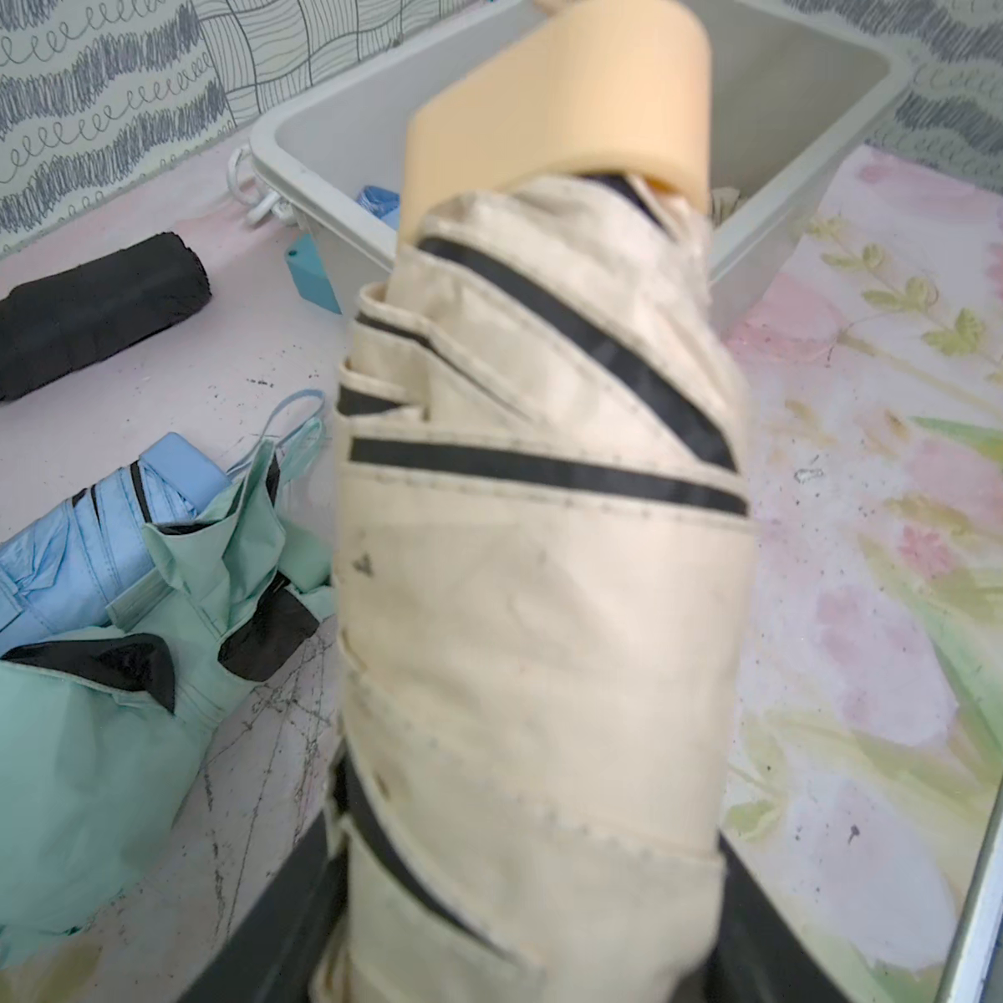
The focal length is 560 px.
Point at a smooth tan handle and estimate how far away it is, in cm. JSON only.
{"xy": [589, 99], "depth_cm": 6.6}
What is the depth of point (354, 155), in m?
0.31
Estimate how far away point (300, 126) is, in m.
0.28
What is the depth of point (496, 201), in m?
0.07
